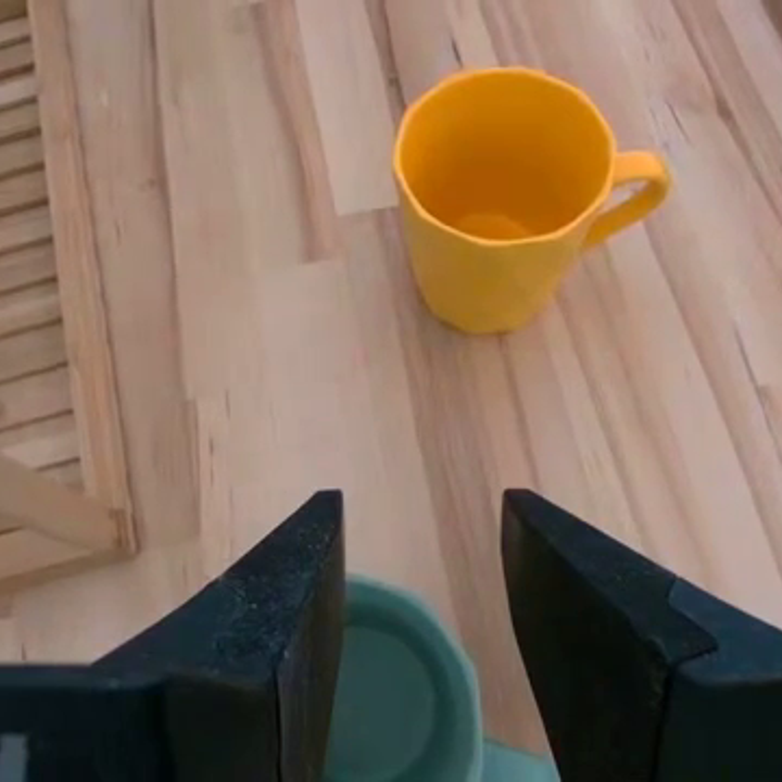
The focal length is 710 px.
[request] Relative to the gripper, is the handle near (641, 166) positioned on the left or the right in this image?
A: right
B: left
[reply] A
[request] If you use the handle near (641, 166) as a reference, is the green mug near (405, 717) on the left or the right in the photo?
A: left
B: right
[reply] A
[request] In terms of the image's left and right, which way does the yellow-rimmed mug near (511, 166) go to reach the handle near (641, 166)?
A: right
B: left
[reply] A
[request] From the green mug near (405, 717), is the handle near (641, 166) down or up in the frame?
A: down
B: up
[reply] B
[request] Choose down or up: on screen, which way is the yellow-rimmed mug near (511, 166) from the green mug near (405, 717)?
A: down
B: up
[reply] B
